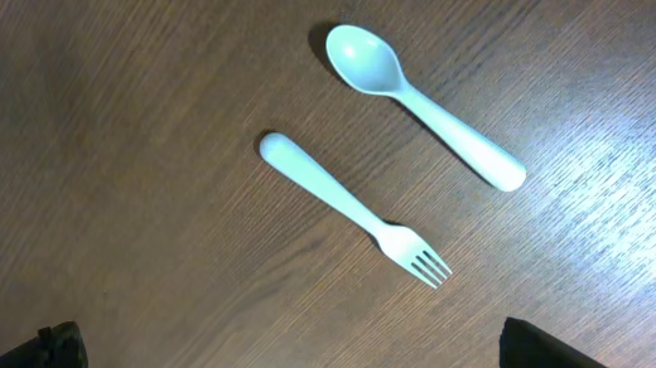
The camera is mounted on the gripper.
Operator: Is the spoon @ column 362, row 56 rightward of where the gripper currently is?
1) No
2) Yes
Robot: 2)
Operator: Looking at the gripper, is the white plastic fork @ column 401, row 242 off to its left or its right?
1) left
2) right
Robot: 2)
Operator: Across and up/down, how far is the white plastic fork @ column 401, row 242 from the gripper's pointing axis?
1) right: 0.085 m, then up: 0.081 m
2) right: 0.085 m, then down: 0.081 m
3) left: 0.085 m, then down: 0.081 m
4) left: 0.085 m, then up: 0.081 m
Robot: 2)
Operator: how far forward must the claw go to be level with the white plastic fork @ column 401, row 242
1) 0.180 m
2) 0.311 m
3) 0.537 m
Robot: 1)
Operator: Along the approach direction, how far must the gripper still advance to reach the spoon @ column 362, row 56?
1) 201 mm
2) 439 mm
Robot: 1)
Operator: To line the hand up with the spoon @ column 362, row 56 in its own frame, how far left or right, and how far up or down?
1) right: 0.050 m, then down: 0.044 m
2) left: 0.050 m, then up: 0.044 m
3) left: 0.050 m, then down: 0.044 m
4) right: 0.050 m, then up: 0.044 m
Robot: 4)
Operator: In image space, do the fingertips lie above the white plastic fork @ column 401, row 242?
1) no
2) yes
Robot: 1)
